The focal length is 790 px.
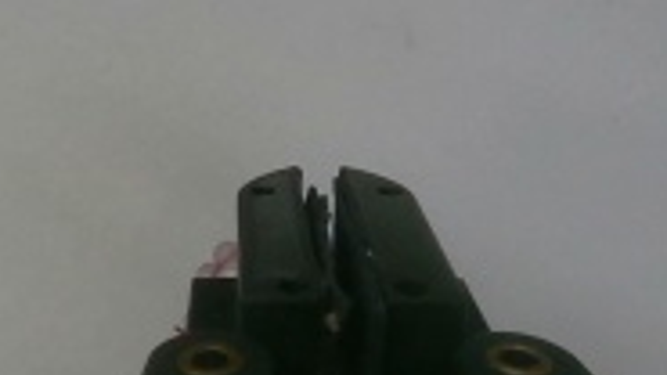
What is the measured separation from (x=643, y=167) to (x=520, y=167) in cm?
3.0

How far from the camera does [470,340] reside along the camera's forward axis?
0.257 feet

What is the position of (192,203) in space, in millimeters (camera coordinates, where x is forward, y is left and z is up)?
(195, 36, -4)

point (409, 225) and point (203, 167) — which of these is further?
point (203, 167)

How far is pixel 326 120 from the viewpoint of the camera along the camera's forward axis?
0.21 m

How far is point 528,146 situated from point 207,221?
0.08 meters

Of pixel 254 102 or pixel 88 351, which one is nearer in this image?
pixel 88 351

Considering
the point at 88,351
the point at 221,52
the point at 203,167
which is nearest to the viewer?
the point at 88,351

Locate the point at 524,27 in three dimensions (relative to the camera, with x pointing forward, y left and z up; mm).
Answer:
(231, -53, 46)

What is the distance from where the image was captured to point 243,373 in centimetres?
7.1

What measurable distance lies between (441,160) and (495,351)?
13.1 centimetres

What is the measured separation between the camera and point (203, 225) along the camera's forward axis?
0.19 metres

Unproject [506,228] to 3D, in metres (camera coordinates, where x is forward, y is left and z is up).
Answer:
(0.195, -0.041, -0.010)

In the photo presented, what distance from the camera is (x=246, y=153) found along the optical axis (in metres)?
0.20

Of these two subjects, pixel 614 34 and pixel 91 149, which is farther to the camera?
pixel 614 34

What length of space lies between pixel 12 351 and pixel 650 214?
0.507 ft

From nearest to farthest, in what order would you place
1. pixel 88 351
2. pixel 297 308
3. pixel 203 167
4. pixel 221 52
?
pixel 297 308 → pixel 88 351 → pixel 203 167 → pixel 221 52

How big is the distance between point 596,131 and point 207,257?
106 millimetres

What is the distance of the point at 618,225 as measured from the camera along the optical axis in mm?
196

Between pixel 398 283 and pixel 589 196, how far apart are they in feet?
0.44

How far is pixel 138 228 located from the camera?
191mm

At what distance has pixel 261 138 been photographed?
0.680ft

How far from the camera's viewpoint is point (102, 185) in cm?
19.7
